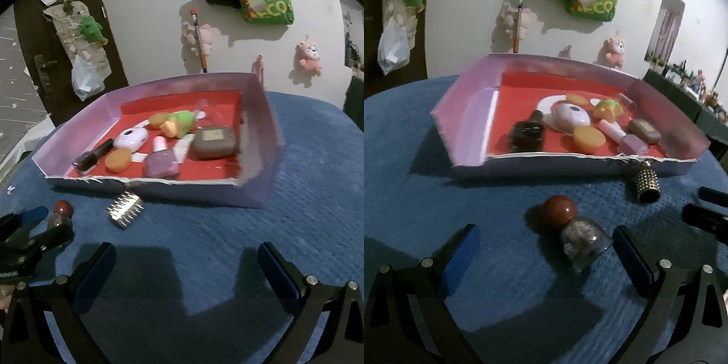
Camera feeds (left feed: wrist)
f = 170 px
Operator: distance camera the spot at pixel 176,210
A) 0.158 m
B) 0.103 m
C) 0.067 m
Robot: A)
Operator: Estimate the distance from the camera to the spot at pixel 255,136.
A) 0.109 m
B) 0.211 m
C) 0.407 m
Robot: B)
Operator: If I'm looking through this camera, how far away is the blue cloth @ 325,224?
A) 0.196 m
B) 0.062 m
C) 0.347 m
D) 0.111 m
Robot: D)
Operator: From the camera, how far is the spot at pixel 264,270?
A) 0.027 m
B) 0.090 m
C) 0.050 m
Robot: B)
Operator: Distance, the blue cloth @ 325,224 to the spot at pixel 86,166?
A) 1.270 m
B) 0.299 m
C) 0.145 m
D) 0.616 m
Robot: B)
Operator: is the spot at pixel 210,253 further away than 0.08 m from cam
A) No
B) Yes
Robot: B)
